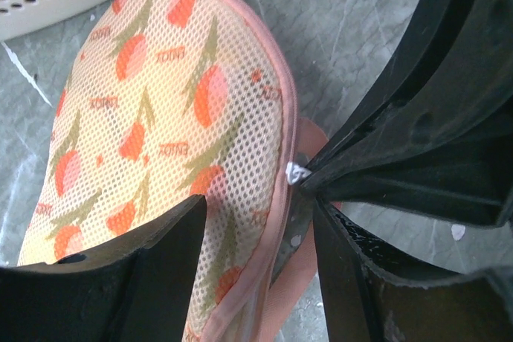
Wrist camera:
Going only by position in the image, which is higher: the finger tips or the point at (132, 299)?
The finger tips.
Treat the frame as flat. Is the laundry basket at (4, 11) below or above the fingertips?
Above.
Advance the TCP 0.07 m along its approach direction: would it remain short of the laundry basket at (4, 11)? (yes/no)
Yes.
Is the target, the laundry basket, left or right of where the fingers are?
Left.
